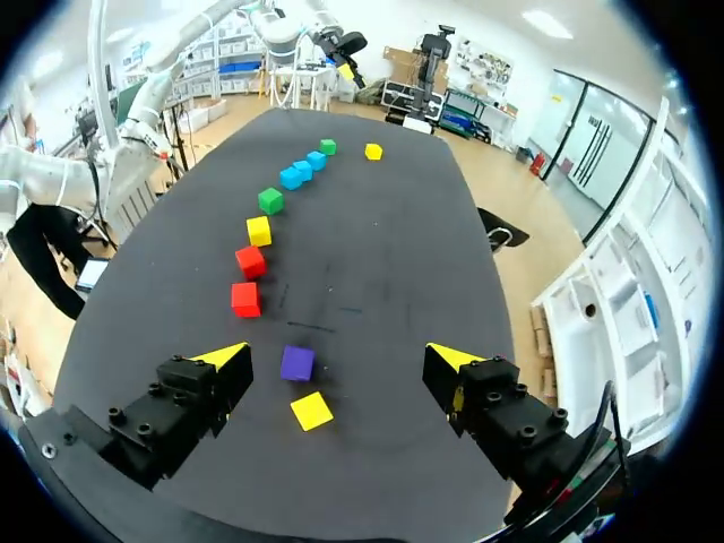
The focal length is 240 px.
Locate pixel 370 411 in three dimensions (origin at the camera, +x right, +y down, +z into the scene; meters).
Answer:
(0.026, 0.159, 0.220)

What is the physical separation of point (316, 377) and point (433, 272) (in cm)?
23.2

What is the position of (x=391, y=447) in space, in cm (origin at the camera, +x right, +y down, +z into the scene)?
(4.9, 19.6, 19.5)

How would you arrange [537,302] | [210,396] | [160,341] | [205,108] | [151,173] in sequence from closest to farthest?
[210,396], [160,341], [151,173], [537,302], [205,108]

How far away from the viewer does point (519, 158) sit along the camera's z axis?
3.448m

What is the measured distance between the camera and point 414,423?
0.703ft

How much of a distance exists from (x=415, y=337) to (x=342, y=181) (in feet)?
1.101

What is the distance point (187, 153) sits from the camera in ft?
6.489

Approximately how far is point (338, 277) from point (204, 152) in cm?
252.8

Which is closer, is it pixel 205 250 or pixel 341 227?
pixel 205 250

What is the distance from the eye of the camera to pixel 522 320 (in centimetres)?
124.2

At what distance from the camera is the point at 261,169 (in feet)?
1.537

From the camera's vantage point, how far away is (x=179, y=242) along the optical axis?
0.319 m

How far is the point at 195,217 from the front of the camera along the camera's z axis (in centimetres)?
35.6

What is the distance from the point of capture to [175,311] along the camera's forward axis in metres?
0.251

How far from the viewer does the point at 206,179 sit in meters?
0.428

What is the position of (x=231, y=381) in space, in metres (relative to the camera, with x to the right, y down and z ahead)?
(-0.049, 0.050, 0.084)

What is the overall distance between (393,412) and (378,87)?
451.3 centimetres

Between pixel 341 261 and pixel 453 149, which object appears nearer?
pixel 341 261

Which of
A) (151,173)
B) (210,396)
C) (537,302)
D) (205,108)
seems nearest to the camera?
(210,396)

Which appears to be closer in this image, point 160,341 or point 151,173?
point 160,341

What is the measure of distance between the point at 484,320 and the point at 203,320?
0.390 meters

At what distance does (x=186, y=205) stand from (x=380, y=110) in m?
4.098
